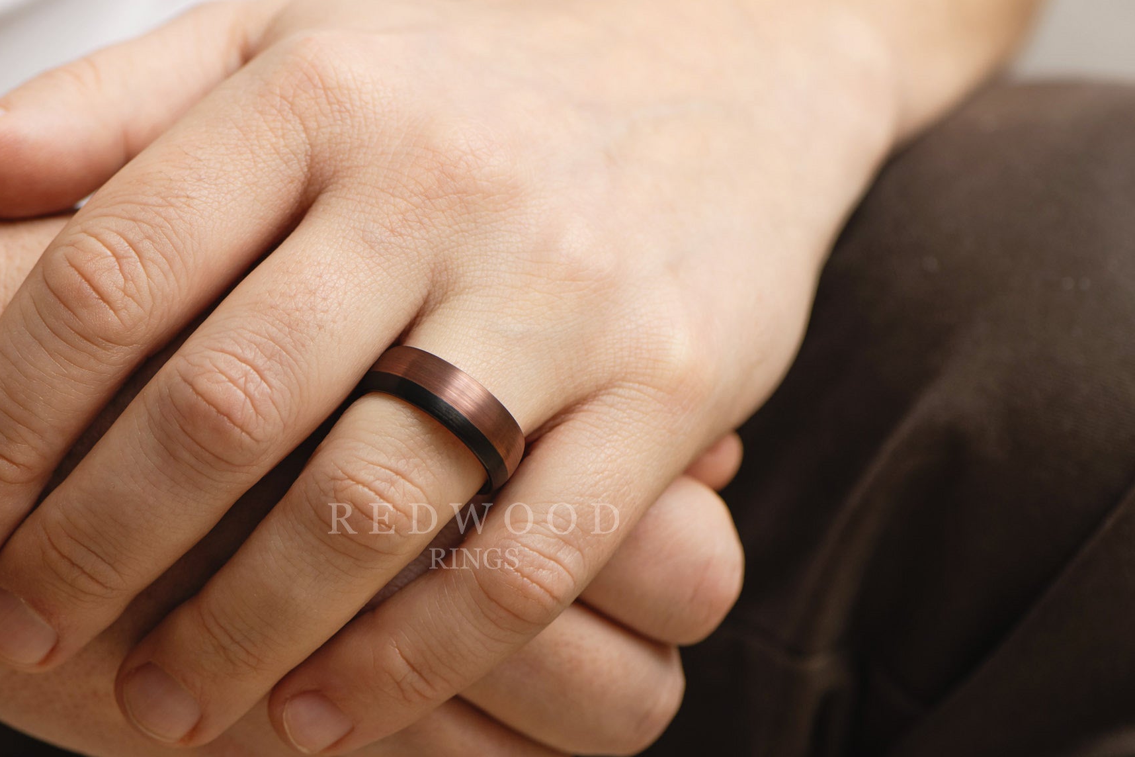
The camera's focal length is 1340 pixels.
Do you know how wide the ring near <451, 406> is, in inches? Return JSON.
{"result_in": 0.3}
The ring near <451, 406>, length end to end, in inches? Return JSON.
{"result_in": 0.9}
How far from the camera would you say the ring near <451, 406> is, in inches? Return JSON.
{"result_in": 6.6}
